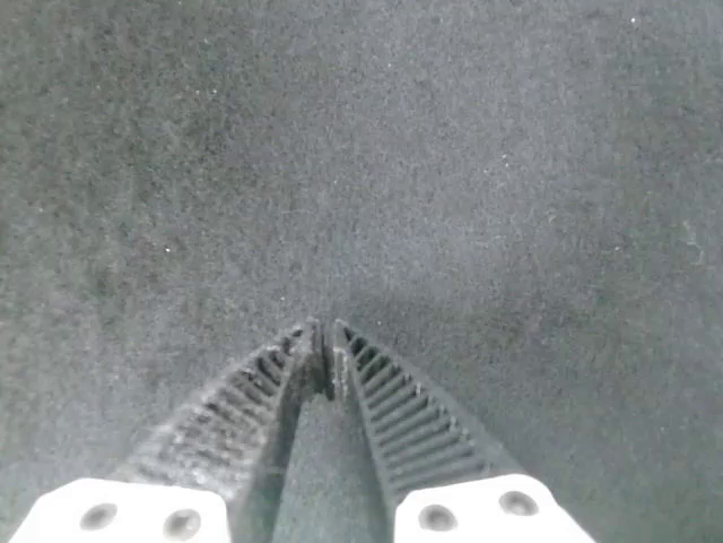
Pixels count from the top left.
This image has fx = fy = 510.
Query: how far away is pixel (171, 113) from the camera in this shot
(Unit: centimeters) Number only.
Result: 15.8
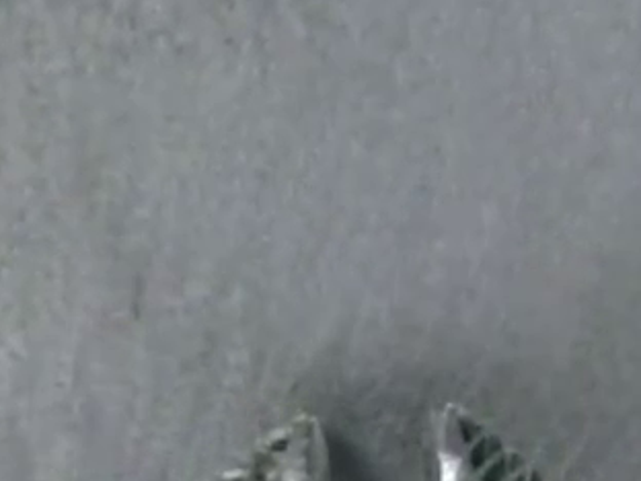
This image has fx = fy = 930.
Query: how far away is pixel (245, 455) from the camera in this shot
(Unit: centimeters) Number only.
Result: 12.5
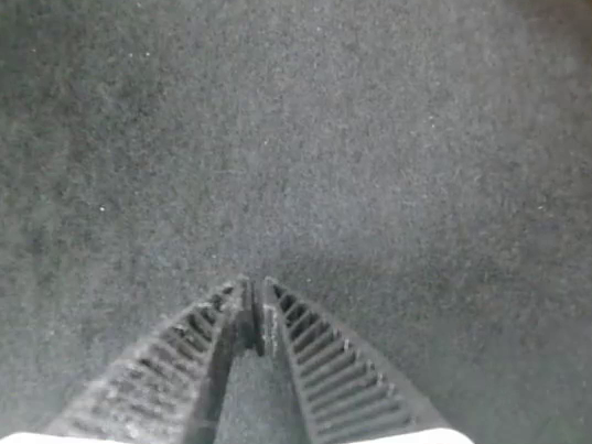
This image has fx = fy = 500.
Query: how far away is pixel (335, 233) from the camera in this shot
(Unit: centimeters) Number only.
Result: 13.9
